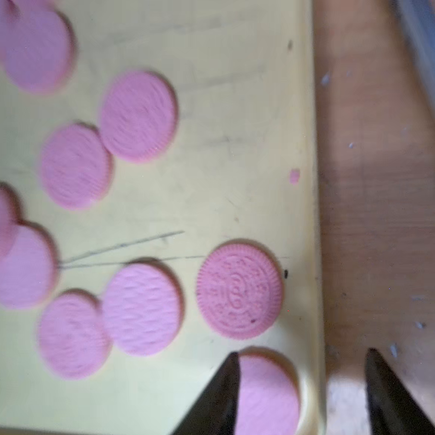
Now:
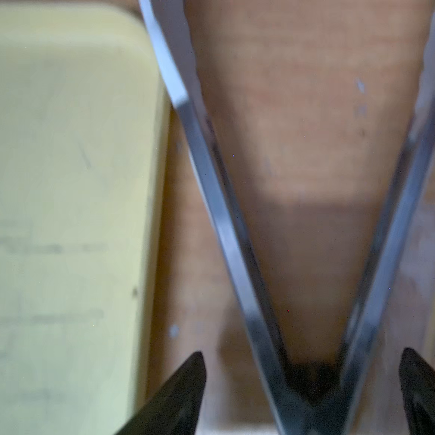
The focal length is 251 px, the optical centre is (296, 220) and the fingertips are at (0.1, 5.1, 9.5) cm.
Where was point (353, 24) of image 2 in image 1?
out of view
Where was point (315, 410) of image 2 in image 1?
out of view
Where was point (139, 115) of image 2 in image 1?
out of view
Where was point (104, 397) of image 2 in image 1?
[274, 134]
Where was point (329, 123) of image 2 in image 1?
out of view
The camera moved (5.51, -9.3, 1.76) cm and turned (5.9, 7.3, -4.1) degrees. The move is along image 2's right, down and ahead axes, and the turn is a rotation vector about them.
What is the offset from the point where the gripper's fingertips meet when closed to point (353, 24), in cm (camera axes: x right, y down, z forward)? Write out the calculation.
Same point in image 1: out of view, so can't triangulate
Estimated depth ≈ 12.2 cm
Right of the camera ≈ 2.7 cm
Down from the camera ≈ -8.9 cm
From the fingertips = (right, down, depth) - fingertips = (2.7, -8.9, 12.2) - (0.1, 5.1, 9.5) = (2.6, -14.0, 2.7) cm
Would the fingertips close on that exact spot? no
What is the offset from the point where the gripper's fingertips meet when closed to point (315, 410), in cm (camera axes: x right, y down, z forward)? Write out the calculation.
Same point in image 1: out of view, so can't triangulate
Estimated depth ≈ 8.4 cm
Right of the camera ≈ 0.6 cm
Down from the camera ≈ 6.0 cm
From the fingertips = (right, down, depth) - fingertips = (0.6, 6.0, 8.4) - (0.1, 5.1, 9.5) = (0.5, 0.9, -1.1) cm
Would the fingertips close on that exact spot? yes
